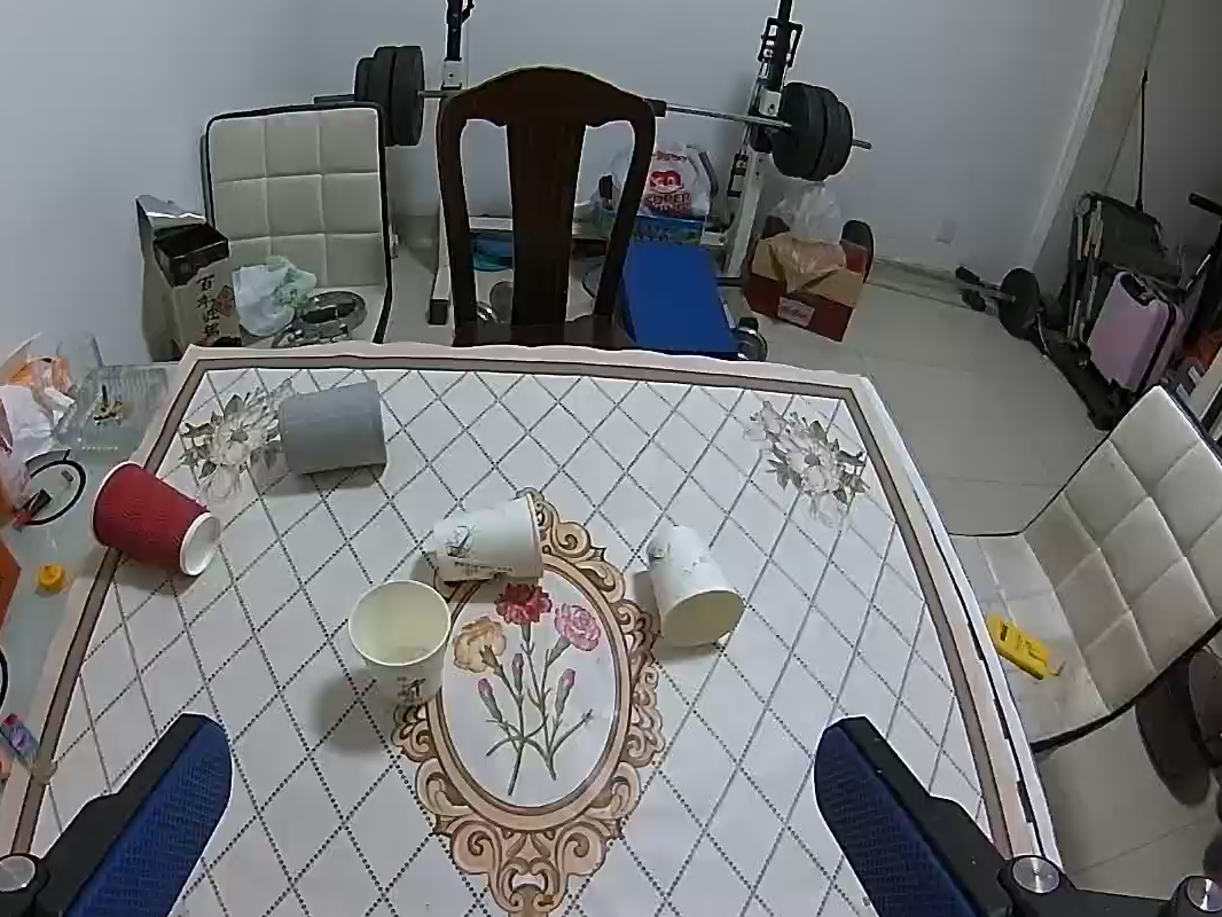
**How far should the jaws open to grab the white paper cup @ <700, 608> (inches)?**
2.4 inches

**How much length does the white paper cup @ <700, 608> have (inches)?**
Roughly 4.0 inches.

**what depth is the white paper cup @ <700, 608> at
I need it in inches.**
That's 22.3 inches.

